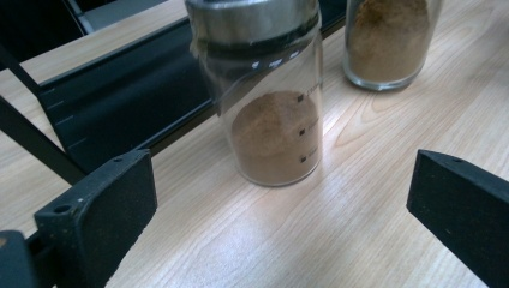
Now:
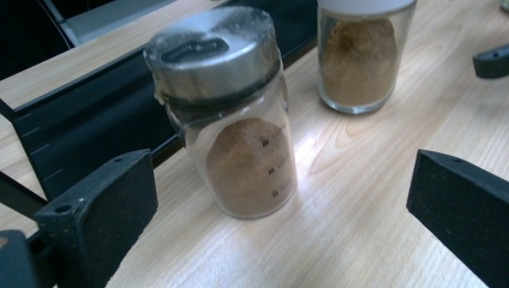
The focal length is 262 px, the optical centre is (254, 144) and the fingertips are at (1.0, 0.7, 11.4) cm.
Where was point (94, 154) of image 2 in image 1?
[117, 125]
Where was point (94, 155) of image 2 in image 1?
[117, 126]
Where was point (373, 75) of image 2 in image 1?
[404, 47]
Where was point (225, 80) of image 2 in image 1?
[265, 21]
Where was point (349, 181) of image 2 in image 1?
[376, 154]
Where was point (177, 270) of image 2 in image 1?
[200, 233]
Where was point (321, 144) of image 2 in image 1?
[346, 119]
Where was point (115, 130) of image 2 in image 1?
[138, 104]
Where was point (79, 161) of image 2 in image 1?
[103, 131]
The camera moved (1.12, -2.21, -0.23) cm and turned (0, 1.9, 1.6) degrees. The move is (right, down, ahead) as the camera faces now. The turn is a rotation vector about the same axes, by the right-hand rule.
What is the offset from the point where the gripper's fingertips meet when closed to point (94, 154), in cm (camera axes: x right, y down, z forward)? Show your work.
In image 1: (117, 125)
Lens distortion: small
With the camera's turn undone = (117, 125) rotated by (0, -1.9, -1.6) degrees = (105, 129)
Disparity in y = 129 - 154 = -25 px
Pixels from centre = 129 - 144 = -15 px
Depth = (focal length * move down - pixels from centre * move ahead) / disparity = (262 * (-2.21) - (-15) * (-0.23)) / (-25) = (-579.02 - 3.45) / (-25) = -582.47 / (-25) = 23.3 cm
Right of the camera ~ -14.4 cm
Down from the camera ~ 0.9 cm
From the fingertips = (right, down, depth) - fingertips = (-14.4, 0.9, 23.3) - (1.0, 0.7, 11.4) = (-15.4, 0.2, 11.9) cm
Between the fingers? no
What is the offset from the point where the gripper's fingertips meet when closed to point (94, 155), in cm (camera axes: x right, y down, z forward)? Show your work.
In image 1: (117, 126)
Lens distortion: small
With the camera's turn undone = (117, 126) rotated by (0, -1.9, -1.6) degrees = (105, 130)
Disparity in y = 130 - 155 = -25 px
Pixels from centre = 130 - 144 = -14 px
Depth = (focal length * move down - pixels from centre * move ahead) / disparity = (262 * (-2.21) - (-14) * (-0.23)) / (-25) = (-579.02 - 3.22) / (-25) = -582.24 / (-25) = 23.3 cm
Right of the camera ~ -14.4 cm
Down from the camera ~ 1.0 cm
From the fingertips = (right, down, depth) - fingertips = (-14.4, 1.0, 23.3) - (1.0, 0.7, 11.4) = (-15.4, 0.3, 11.9) cm
Between the fingers? no
